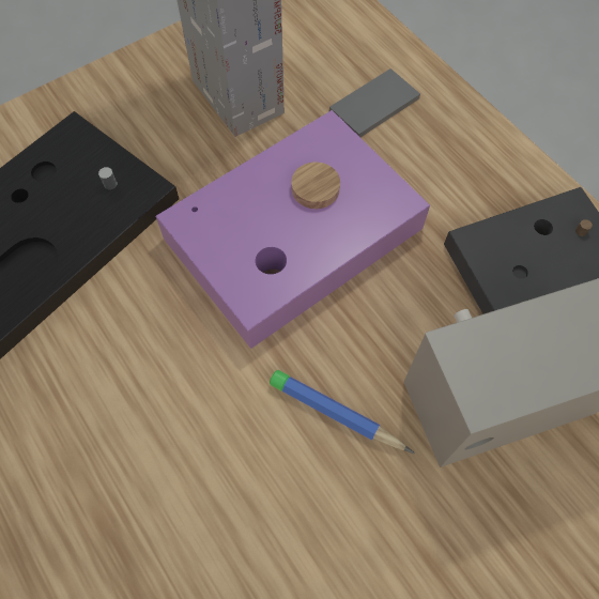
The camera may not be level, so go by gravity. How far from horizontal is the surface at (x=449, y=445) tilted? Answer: 90°
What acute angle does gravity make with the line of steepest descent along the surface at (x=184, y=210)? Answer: 90°
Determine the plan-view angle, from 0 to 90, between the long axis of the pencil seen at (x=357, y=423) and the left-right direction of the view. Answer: 29°
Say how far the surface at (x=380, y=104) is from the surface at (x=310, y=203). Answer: 13cm
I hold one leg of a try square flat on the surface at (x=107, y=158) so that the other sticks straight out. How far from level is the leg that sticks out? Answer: 90°
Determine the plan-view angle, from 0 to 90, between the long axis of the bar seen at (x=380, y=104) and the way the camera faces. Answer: 51°
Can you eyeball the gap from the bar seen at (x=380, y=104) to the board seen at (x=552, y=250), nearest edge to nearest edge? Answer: 11cm
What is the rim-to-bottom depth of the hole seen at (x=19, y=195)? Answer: 1cm
